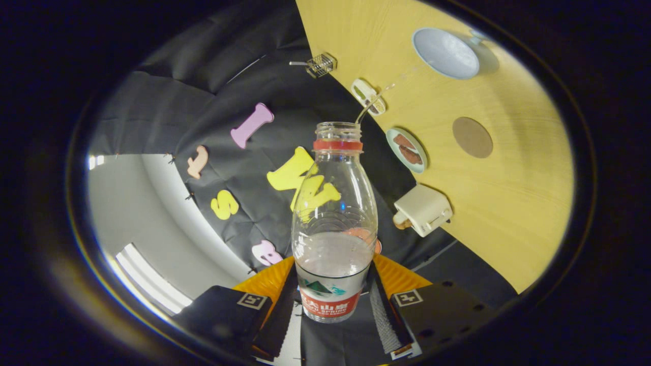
Q1. Guess how far the spot at pixel (436, 192) is from the lens.
A1. Approximately 52.7 centimeters

Q2. If you measured straight from the spot at pixel (422, 117) to the spot at pixel (244, 107) with a ruler, what would you get?
A2. Approximately 82.7 centimeters

Q3. Which one is less deep in the scene, the spot at pixel (437, 249) or the spot at pixel (244, 107)?
A3. The spot at pixel (244, 107)

Q4. Work out how far the spot at pixel (375, 175) is from the camera's viewpoint.
A4. Approximately 78.1 centimeters

Q5. How much farther from the viewer is the spot at pixel (256, 95) than the spot at pixel (427, 139)?
A5. Approximately 30.1 centimeters

Q6. Where along the depth axis is the spot at pixel (422, 117), counting from the camera?
A6. Approximately 32.2 centimeters

Q7. How far does the spot at pixel (436, 192) sit from the spot at pixel (256, 95)?
A7. Approximately 98.5 centimeters

